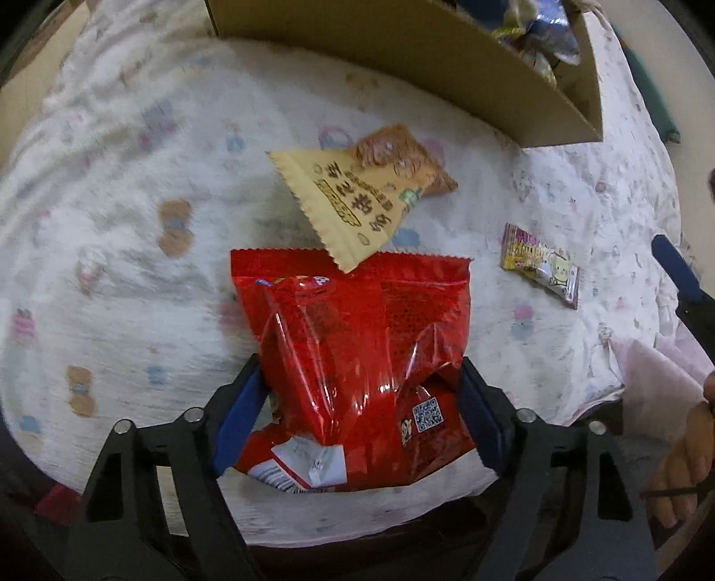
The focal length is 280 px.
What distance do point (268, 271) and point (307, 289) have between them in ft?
0.061

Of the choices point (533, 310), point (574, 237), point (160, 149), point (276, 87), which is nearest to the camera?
point (160, 149)

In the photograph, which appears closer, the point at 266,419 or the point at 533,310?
the point at 266,419

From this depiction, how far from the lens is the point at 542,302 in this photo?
0.594ft

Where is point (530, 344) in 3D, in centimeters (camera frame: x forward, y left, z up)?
(17.4, -12.8, -4.3)

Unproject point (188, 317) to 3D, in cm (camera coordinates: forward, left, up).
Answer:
(11.1, 8.0, -1.4)

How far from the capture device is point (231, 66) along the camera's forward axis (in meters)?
0.113

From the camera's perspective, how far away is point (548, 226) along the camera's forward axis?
0.630 ft

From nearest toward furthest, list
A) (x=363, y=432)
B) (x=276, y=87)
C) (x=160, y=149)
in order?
1. (x=363, y=432)
2. (x=160, y=149)
3. (x=276, y=87)

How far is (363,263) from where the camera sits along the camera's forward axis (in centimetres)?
10.8

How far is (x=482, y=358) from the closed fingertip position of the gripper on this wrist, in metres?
0.088

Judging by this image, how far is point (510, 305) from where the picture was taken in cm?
17.4

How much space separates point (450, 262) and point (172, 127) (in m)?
0.160

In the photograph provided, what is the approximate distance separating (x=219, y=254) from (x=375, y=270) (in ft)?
0.242

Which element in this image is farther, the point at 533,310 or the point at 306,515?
the point at 533,310

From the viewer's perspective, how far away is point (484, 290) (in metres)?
0.168

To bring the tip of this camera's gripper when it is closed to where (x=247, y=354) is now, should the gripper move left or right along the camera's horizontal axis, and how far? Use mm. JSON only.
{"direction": "left", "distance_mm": 52}

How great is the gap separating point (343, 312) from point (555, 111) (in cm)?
19.0

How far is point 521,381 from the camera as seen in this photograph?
6.62 inches

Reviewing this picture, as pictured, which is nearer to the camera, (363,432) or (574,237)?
(363,432)

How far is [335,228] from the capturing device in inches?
4.23

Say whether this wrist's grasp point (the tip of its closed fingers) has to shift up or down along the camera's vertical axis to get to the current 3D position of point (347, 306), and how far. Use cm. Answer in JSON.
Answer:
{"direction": "up", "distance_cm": 2.8}

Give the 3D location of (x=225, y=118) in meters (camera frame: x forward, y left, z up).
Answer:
(0.117, 0.073, 0.092)

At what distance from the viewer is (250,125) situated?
12.3cm

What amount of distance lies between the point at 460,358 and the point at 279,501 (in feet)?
0.370

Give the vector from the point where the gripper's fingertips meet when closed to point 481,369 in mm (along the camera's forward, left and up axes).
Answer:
(31, -80, -19)

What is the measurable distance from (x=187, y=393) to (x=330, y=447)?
2.98 inches
